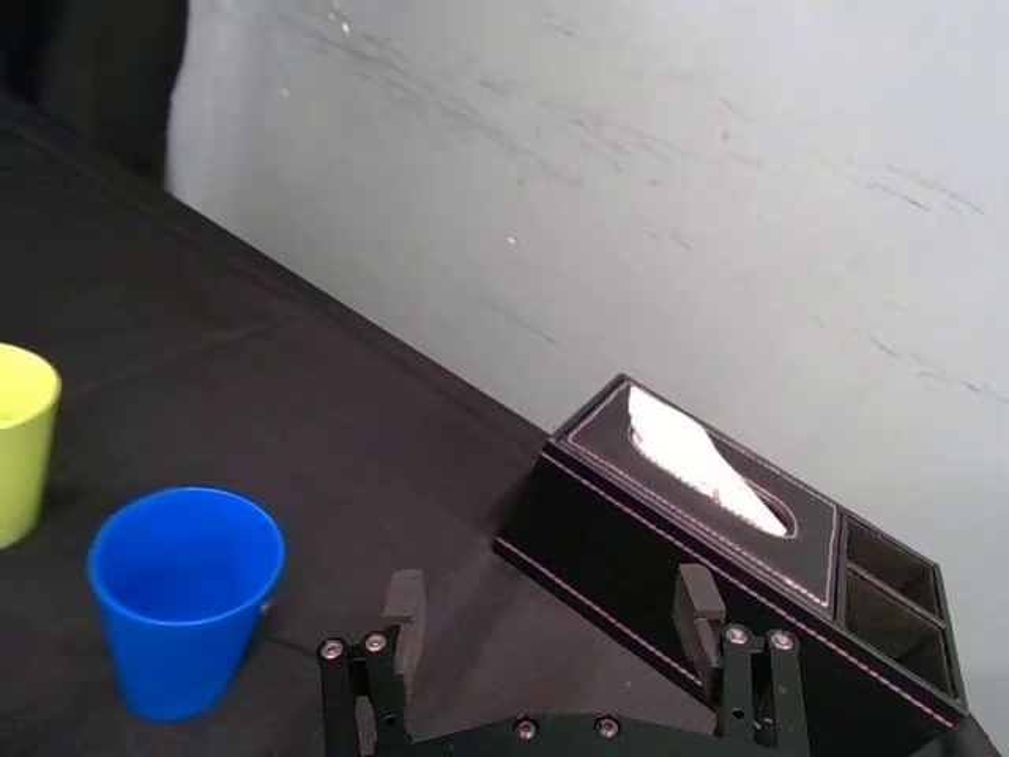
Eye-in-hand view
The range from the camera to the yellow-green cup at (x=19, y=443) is 255 millimeters.
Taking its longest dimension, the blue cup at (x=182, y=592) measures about 87 millimeters.
